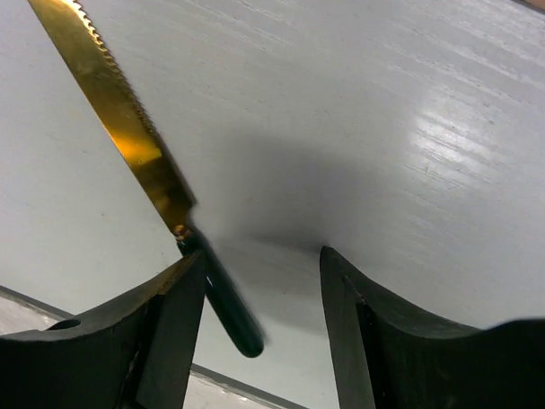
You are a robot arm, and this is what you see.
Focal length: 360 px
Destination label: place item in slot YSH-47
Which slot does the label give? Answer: The label gives slot YSH-47.
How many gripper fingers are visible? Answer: Two
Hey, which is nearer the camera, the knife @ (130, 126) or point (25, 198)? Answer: knife @ (130, 126)
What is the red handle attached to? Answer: The handle is dark green, attached to a gold serrated blade
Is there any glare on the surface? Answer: Yes, a bright patch at the right
